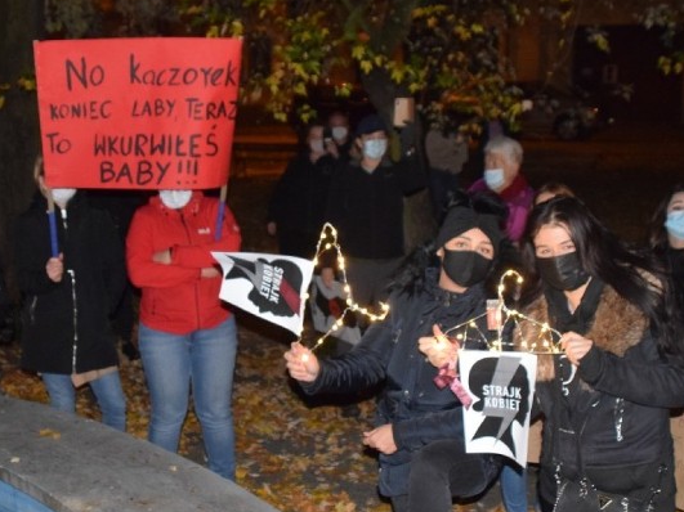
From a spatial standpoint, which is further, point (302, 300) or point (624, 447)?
point (302, 300)

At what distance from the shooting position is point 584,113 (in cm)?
2923

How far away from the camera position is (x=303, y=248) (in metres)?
9.25

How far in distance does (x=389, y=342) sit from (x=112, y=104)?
2.11m

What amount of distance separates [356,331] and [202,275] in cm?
206

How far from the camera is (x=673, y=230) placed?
5.11 meters

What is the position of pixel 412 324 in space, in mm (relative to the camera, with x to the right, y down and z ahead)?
(289, 283, 4220)

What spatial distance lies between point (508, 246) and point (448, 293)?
0.53 meters

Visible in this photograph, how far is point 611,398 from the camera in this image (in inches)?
143

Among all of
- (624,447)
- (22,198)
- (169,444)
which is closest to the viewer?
(624,447)

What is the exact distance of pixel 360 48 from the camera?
8.38m

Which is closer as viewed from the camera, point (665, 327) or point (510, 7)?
point (665, 327)

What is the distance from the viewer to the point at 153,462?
17.4 feet

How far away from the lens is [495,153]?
6754mm

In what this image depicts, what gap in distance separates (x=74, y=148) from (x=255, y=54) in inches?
483

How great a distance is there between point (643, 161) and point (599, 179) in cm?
422

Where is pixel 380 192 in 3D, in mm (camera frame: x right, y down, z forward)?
(275, -454, 7380)

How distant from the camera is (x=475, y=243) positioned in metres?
4.15

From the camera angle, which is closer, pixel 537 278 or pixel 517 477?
pixel 537 278

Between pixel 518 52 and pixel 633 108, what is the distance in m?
4.79

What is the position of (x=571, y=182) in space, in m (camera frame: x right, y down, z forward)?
(4.85, -1.56, 22.06)

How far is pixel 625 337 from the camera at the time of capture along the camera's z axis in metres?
3.62

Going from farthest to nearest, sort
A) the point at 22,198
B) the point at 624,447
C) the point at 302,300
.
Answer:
the point at 22,198 > the point at 302,300 > the point at 624,447
